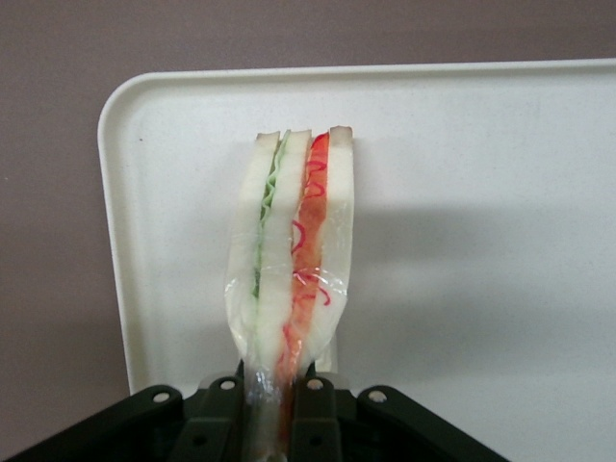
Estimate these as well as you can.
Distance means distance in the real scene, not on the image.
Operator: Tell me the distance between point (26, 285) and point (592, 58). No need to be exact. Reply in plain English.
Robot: Estimated: 34 centimetres.
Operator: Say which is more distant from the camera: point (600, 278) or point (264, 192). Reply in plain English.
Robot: Point (600, 278), it's more distant.
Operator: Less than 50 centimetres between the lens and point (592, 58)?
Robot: Yep.
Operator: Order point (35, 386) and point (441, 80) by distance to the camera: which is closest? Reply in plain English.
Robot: Point (441, 80) is the nearer one.
